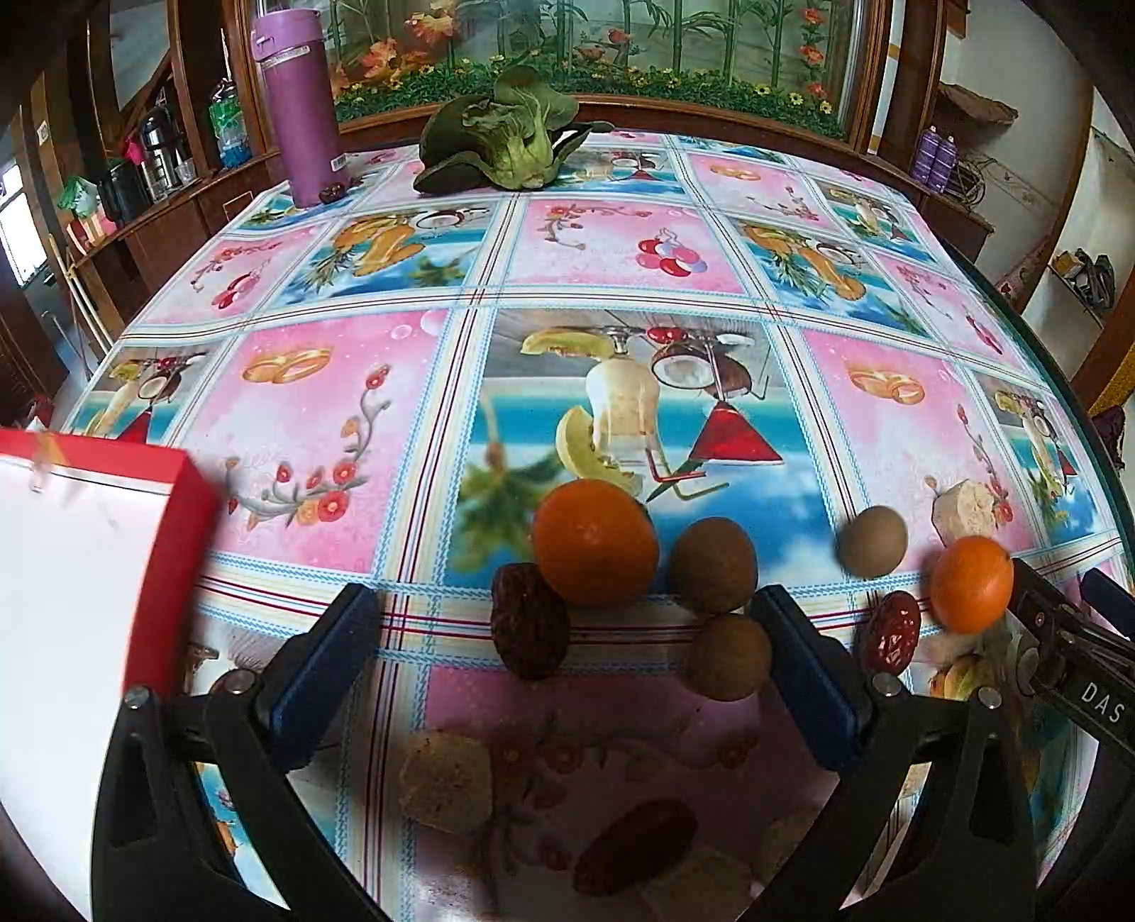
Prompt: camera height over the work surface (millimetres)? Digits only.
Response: 113

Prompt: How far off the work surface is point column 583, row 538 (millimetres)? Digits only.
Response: 28

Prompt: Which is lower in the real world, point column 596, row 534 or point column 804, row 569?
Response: point column 804, row 569

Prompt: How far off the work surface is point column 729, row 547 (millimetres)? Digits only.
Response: 19

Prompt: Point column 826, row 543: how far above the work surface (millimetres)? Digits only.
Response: 0

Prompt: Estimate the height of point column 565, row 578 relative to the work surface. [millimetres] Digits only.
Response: 21

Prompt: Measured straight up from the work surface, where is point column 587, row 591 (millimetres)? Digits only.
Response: 19

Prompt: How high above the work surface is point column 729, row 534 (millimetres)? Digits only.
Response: 20

